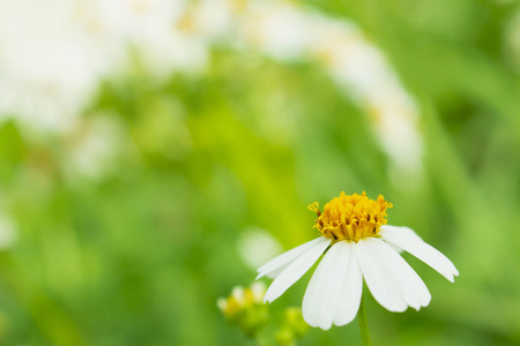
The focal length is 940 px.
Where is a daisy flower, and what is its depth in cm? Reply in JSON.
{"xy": [356, 262], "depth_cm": 14.1}
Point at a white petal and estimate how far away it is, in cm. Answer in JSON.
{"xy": [325, 288], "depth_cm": 13.2}
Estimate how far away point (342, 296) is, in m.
0.129
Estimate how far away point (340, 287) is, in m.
0.131
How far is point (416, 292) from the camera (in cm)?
13.0
